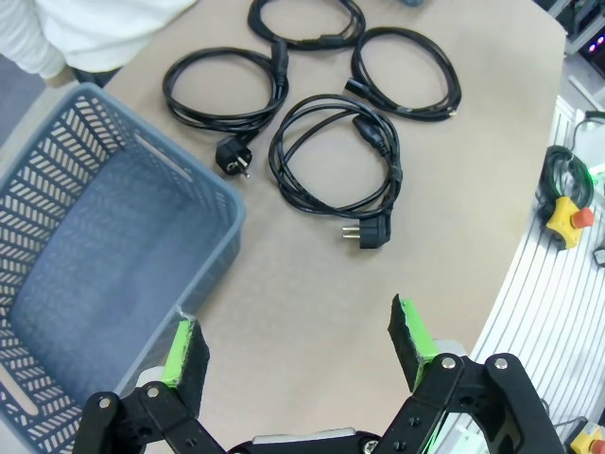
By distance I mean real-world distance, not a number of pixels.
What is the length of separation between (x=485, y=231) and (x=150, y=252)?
412mm

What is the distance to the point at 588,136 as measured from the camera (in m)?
0.618

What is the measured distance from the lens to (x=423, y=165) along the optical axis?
416 mm

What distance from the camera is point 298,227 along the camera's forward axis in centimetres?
38.3

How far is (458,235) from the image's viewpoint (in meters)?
0.401

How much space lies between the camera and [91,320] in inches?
13.14

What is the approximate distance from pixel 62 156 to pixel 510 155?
0.582 m

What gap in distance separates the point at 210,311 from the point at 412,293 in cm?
22.9

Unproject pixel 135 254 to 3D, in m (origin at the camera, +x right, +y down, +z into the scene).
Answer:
(-0.191, 0.026, 0.356)

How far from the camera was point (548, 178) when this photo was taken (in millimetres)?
583

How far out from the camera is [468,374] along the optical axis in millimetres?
94

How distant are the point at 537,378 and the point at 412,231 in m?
0.444

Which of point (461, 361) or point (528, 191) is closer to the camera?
point (461, 361)

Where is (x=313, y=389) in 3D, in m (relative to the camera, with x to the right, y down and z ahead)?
(0.010, 0.171, 0.347)

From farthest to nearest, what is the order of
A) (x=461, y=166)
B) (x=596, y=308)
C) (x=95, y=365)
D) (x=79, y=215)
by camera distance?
(x=596, y=308), (x=461, y=166), (x=79, y=215), (x=95, y=365)

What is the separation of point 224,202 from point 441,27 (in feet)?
1.585

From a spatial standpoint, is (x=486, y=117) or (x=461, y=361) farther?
(x=486, y=117)

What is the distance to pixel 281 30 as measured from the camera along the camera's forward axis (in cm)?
44.1

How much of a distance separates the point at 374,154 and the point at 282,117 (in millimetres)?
124

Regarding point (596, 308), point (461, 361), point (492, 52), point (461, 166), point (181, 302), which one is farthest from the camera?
point (596, 308)

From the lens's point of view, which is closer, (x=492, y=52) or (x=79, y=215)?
(x=79, y=215)

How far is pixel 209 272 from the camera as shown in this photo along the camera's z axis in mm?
262

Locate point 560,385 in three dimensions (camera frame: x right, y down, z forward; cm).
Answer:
(52.4, 31.4, 51.1)
